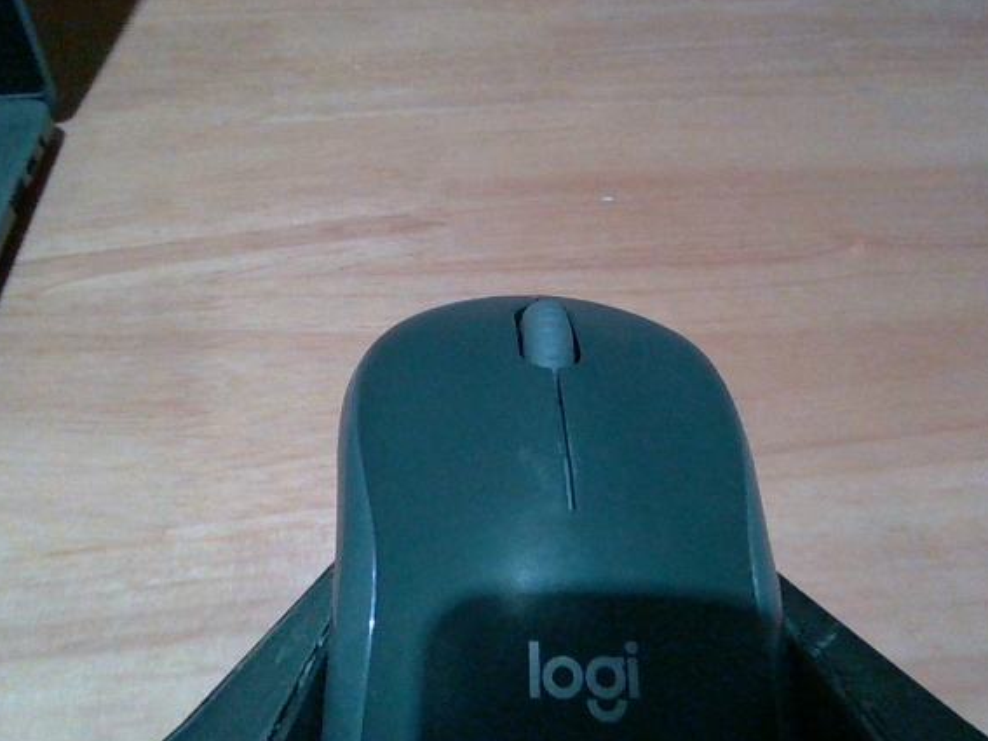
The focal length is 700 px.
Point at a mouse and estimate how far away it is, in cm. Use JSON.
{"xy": [554, 645], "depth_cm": 7.2}
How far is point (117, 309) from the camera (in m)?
0.176
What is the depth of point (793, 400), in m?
0.167
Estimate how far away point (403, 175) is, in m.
0.215
